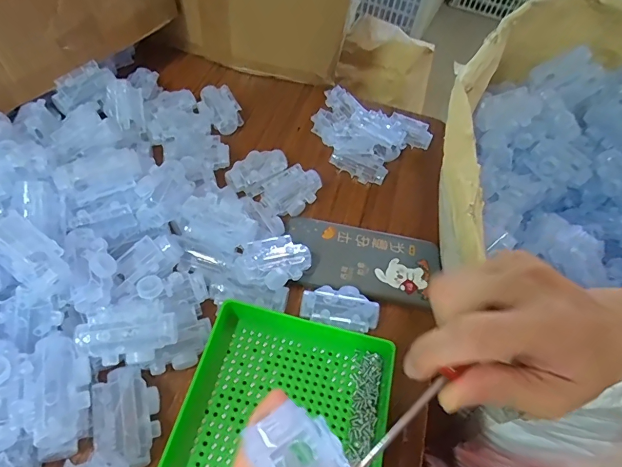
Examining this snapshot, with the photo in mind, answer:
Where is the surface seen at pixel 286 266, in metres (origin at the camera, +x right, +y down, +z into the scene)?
(-0.022, 0.030, 0.369)

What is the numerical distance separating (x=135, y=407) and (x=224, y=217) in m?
0.168

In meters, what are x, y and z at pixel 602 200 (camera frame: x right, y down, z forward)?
(0.340, -0.039, 0.477)

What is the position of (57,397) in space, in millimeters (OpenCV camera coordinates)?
(-170, 110, 275)

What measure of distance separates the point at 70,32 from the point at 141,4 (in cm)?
9.1

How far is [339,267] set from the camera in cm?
40.8

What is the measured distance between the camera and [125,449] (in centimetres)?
28.5

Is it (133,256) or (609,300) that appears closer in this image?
(609,300)

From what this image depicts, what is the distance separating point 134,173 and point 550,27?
58.5 centimetres

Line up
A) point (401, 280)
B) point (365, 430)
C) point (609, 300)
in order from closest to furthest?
1. point (609, 300)
2. point (365, 430)
3. point (401, 280)

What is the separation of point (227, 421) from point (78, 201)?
0.224 m

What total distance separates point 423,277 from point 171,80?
43.5 centimetres

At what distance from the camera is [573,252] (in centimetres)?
38.0

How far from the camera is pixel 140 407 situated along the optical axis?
307 millimetres

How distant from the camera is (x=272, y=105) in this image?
0.551 metres

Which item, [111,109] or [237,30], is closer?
[111,109]

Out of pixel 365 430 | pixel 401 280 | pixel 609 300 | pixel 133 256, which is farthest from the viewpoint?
pixel 401 280

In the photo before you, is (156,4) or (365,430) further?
(156,4)

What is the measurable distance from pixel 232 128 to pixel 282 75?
13.0 centimetres

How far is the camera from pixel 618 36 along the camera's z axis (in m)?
0.518

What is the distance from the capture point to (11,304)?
1.002 ft

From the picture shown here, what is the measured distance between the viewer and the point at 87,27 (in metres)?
0.445

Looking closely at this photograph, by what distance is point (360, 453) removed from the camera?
1.011ft
